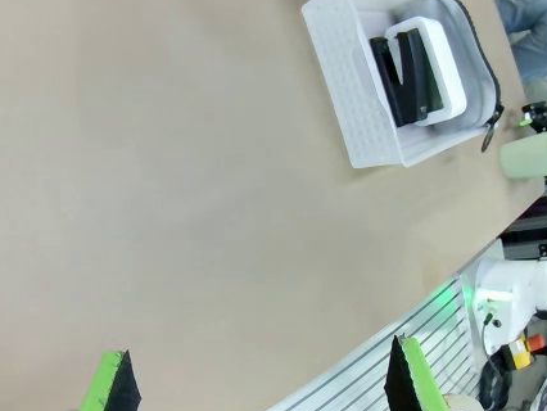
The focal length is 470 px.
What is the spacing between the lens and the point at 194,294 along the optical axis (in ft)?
1.23

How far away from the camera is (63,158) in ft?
1.04

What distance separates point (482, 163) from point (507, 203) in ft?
0.39

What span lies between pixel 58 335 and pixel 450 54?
54.7 cm

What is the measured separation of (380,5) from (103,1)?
14.88 inches

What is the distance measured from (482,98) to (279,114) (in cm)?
30.6

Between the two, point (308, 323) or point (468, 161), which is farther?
point (468, 161)

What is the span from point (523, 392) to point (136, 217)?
1.10 meters

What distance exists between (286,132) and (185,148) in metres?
0.12

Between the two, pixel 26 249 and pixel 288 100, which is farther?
pixel 288 100

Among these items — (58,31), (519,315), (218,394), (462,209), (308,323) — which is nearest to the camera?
(58,31)

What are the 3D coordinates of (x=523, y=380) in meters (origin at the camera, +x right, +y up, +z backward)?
(0.647, -0.435, -1.015)

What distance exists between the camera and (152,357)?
0.34 metres

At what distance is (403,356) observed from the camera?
4.69 inches

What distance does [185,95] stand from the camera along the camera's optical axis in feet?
1.28

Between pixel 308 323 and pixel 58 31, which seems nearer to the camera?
pixel 58 31

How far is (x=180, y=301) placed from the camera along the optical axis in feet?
1.20

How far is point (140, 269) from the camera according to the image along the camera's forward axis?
34.6cm

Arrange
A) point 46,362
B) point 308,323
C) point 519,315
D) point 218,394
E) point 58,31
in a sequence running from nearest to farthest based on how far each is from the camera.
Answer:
1. point 46,362
2. point 58,31
3. point 218,394
4. point 308,323
5. point 519,315

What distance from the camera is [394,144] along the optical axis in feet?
1.51

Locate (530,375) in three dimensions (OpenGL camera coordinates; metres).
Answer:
(0.675, -0.428, -1.025)

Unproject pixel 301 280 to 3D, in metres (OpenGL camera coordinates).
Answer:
(0.027, -0.073, -0.448)

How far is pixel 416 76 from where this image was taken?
21.68 inches
